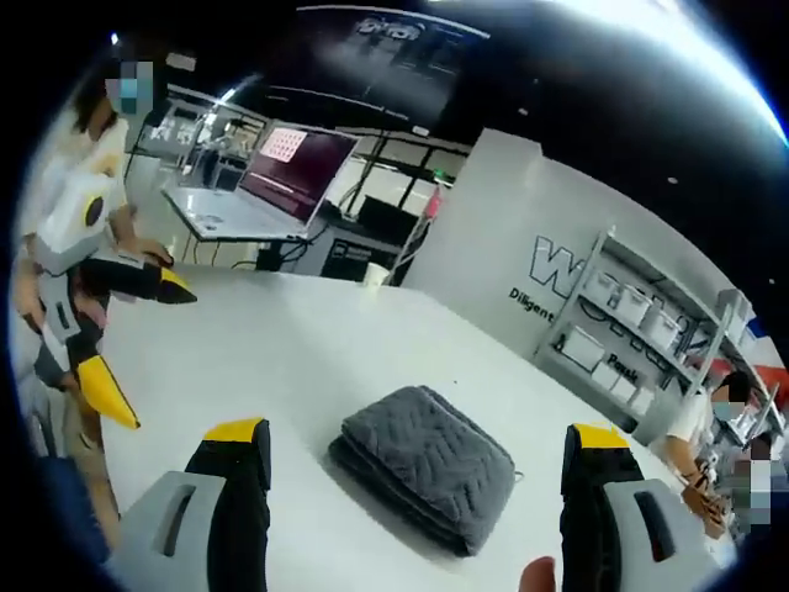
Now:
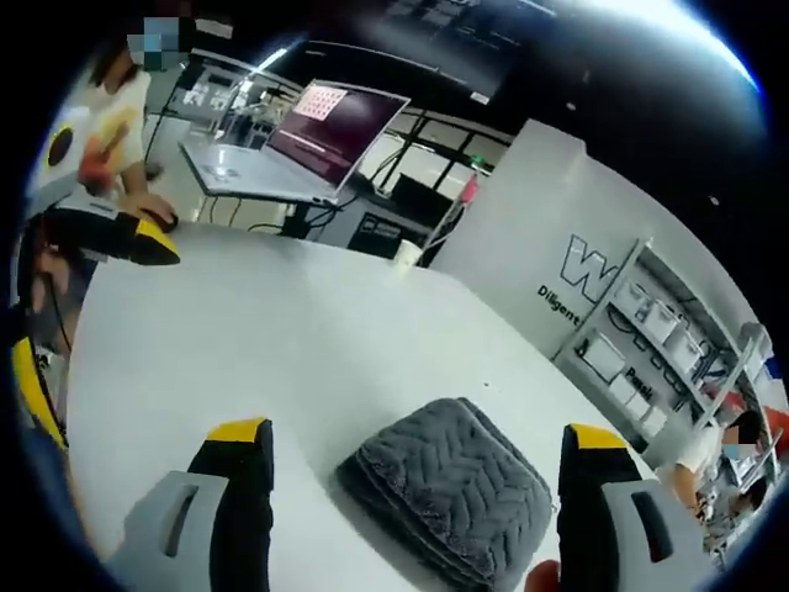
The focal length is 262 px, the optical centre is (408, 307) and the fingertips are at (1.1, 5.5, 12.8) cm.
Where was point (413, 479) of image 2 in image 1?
[383, 441]
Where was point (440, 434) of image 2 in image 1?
[405, 413]
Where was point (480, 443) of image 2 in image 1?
[438, 418]
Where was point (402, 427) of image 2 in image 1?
[374, 408]
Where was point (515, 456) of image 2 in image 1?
[472, 428]
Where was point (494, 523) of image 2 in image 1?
[454, 476]
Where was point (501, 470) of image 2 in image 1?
[458, 437]
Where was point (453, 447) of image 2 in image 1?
[415, 421]
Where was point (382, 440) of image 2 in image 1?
[358, 416]
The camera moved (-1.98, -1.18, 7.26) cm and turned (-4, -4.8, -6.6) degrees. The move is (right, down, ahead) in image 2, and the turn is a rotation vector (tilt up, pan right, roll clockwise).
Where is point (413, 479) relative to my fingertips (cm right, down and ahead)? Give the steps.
In image 1: (383, 441)
Lens distortion: too large to triangulate
Depth by eye ≈ 14.8 cm
Right of the camera ≈ 0.3 cm
Down from the camera ≈ 11.5 cm
Offset = (right, down, depth) - fingertips = (0.3, 11.5, 14.8) - (1.1, 5.5, 12.8) = (-0.8, 6.0, 2.0) cm
Between the fingers? no
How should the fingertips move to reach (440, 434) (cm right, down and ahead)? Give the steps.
In image 1: (405, 413)
Lens distortion: too large to triangulate
Depth by eye ≈ 19.2 cm
Right of the camera ≈ 2.6 cm
Down from the camera ≈ 10.2 cm
Offset = (right, down, depth) - fingertips = (2.6, 10.2, 19.2) - (1.1, 5.5, 12.8) = (1.5, 4.7, 6.4) cm
Between the fingers? no
